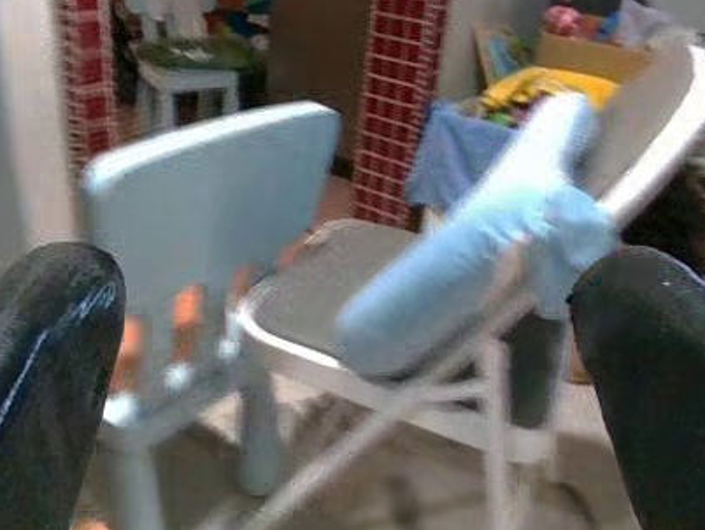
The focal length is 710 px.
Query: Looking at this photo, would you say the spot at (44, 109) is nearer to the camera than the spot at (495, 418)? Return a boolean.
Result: False
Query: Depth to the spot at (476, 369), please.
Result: About 72.4 cm
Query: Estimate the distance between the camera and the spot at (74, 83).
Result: About 93.8 cm
